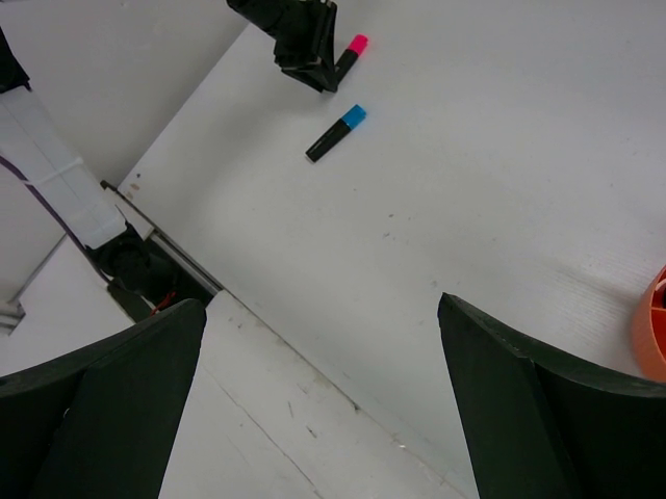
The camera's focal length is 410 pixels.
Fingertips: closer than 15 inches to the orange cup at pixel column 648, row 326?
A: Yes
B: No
A
